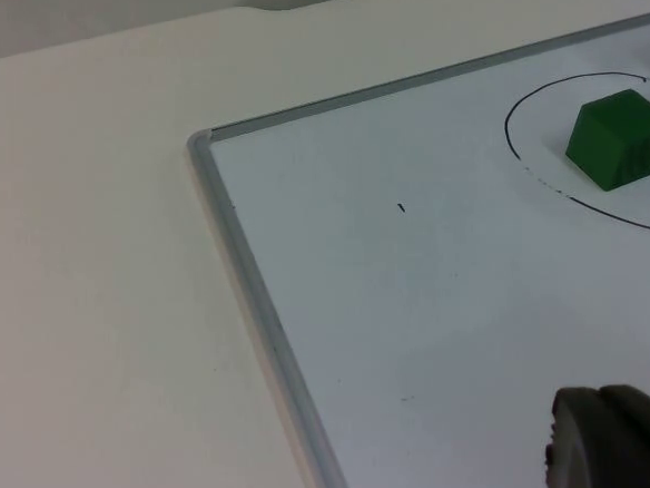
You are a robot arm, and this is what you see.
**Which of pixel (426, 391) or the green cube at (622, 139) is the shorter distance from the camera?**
pixel (426, 391)

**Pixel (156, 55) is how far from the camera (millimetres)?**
about 678mm

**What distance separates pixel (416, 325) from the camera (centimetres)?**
about 45.2cm

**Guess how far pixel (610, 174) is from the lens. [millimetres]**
about 521mm

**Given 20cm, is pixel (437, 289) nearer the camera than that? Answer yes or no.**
no

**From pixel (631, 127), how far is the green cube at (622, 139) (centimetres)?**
about 1.5cm

